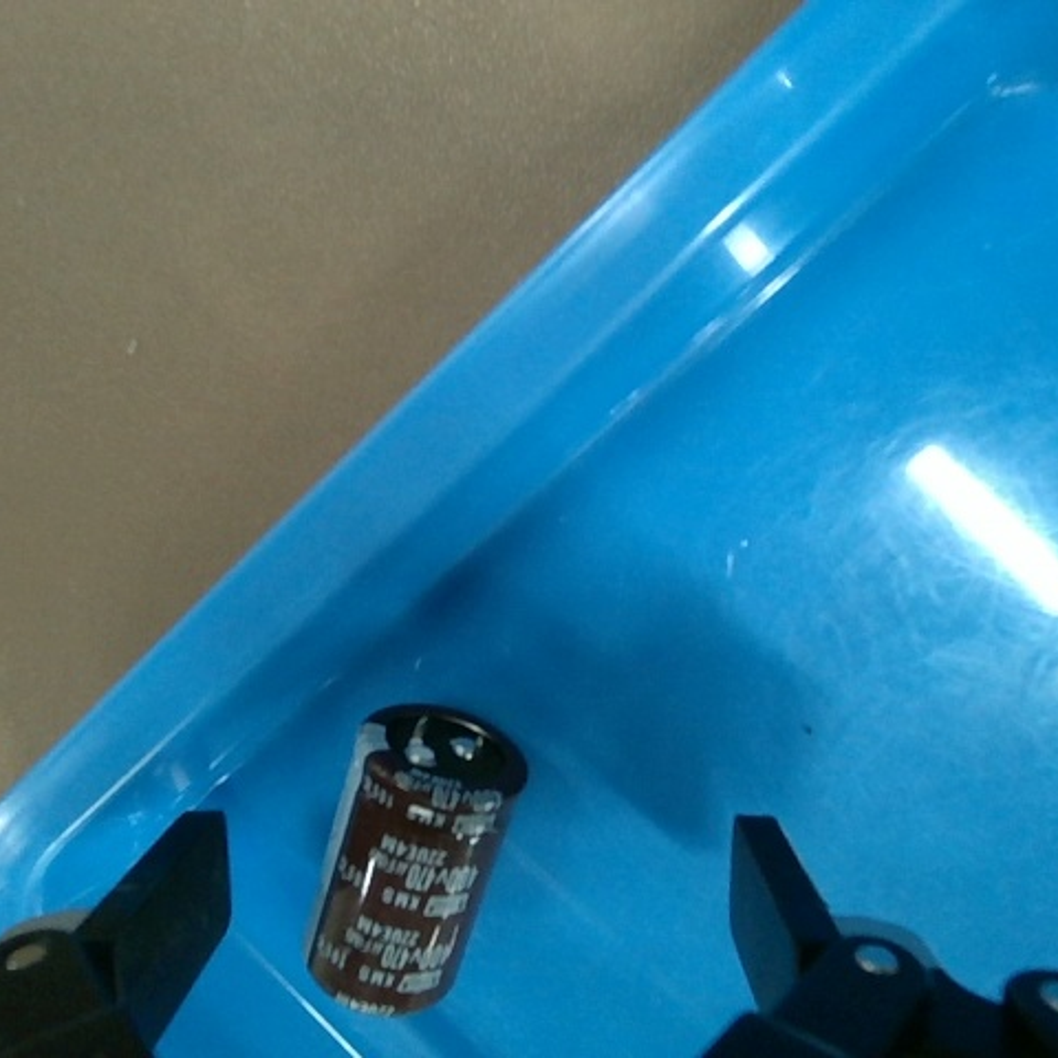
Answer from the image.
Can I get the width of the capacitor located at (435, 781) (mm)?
27 millimeters.
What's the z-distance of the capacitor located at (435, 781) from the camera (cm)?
13.7 centimeters.
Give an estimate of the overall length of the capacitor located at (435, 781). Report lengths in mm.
53 millimeters.
